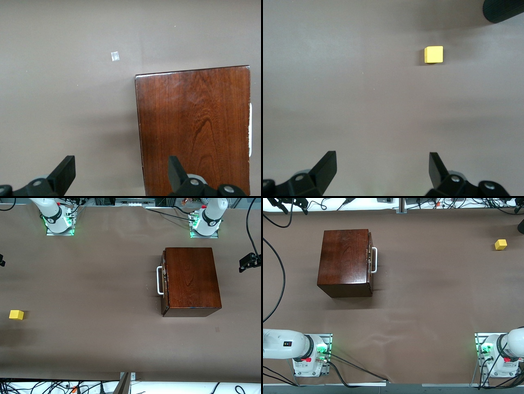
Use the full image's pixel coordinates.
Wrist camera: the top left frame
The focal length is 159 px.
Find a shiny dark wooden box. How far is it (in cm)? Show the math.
Pixel: (195, 130)
Opposite edges: (139, 134), (251, 130)
Span in pixels = √((251 − 139)² + (134 − 130)²) = 112 px
Actual span ≈ 26.4 cm
Depth = focal length × actual span ÷ span in pixels = 159 × 26.4 ÷ 112 = 37.5 cm
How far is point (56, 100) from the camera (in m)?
0.56
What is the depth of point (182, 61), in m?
0.55
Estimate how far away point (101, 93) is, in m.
0.56
